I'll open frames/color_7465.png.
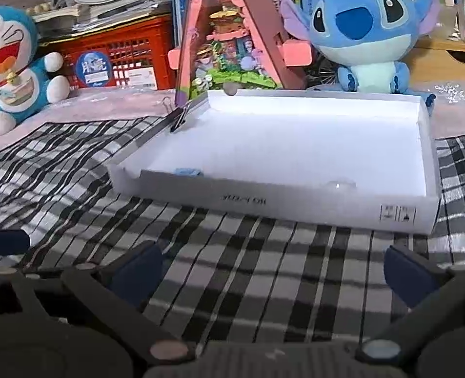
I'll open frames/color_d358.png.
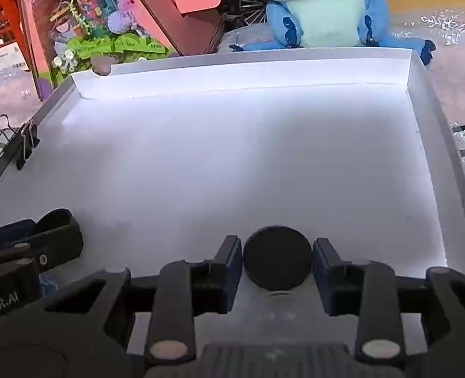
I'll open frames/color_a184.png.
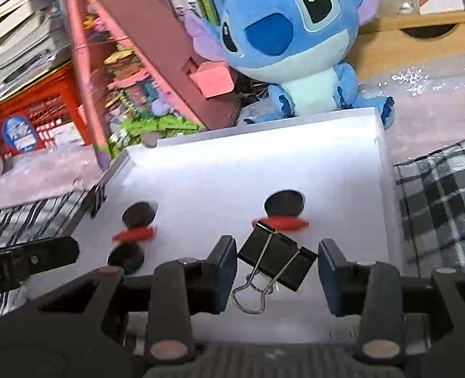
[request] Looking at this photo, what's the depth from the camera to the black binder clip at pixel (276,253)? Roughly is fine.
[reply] 15cm
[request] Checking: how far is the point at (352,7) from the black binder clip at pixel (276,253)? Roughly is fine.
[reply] 27cm
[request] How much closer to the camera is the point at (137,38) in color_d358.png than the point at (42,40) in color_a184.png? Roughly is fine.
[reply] 17cm
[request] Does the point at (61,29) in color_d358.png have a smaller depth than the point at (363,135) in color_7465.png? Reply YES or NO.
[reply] YES
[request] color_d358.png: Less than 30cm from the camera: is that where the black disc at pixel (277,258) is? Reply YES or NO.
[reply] YES
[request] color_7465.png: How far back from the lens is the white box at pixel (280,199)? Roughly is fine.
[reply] 28cm
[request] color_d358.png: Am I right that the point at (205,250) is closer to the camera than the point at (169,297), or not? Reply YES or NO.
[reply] NO
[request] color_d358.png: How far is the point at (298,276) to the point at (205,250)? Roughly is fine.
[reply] 5cm
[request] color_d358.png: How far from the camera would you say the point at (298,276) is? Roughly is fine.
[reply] 17cm
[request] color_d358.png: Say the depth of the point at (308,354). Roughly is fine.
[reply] 6cm
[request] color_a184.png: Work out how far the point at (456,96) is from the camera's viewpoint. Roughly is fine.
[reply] 34cm
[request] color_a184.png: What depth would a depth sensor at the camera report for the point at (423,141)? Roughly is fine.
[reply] 31cm
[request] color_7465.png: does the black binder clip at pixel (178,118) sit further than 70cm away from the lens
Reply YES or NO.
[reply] NO
